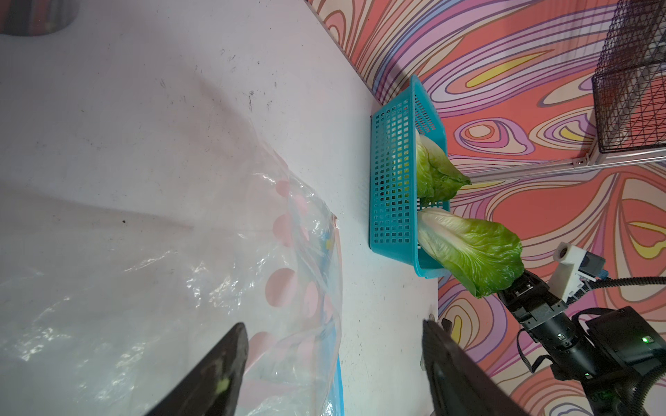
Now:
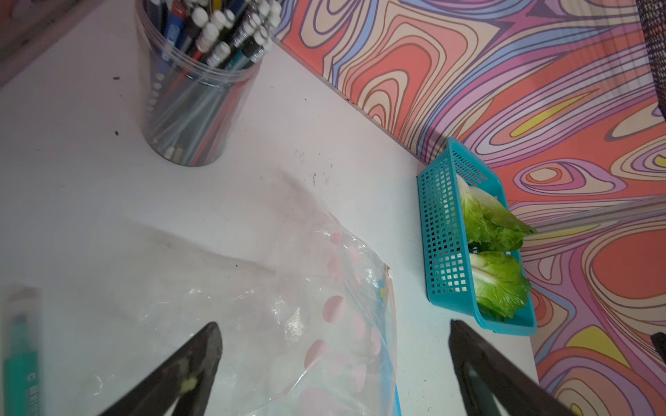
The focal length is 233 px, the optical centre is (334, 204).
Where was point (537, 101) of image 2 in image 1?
[501, 50]
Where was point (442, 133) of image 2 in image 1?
[403, 69]
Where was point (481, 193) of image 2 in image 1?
[429, 142]
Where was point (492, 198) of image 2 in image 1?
[438, 148]
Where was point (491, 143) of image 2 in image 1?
[447, 90]
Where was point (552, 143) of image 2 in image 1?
[497, 100]
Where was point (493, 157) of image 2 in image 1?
[445, 106]
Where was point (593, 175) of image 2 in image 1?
[515, 137]
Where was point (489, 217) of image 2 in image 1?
[436, 165]
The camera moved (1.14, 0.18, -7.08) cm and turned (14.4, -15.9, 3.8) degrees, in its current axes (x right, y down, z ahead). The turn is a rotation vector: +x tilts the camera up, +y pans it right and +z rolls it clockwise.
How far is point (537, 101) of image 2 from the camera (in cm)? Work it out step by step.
Match in image 1: (501, 50)
Lens distortion: small, but non-square pixels can throw off triangulation
Depth by eye ≈ 48.1 cm
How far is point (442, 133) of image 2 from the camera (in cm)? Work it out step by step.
Match in image 1: (403, 69)
Lens distortion: small, but non-square pixels can throw off triangulation
Depth by eye ≈ 57.8 cm
